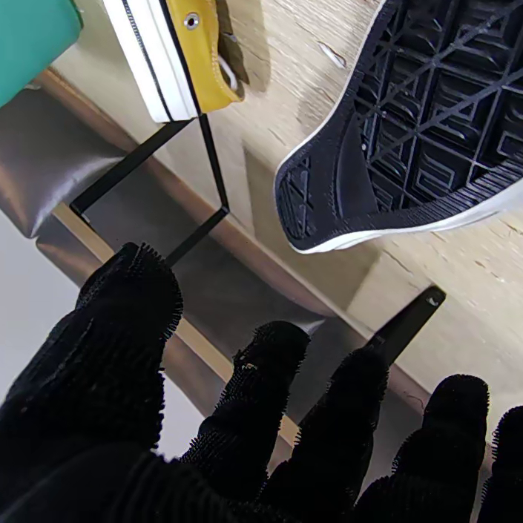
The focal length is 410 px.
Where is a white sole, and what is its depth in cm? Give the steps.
Location: (170, 97)
Edges: (127, 61), (175, 41)
Span in the image = √((175 - 127)² + (61 - 41)²) = 52 px
True span ≈ 3.1 cm
Distance = focal length × true span / span in the image = 410 × 3.1 / 52 = 24.4 cm
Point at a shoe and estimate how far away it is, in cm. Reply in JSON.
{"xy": [163, 21], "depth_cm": 21.5}
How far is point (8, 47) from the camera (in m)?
0.38
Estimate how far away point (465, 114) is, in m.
0.11
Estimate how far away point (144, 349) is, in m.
0.07
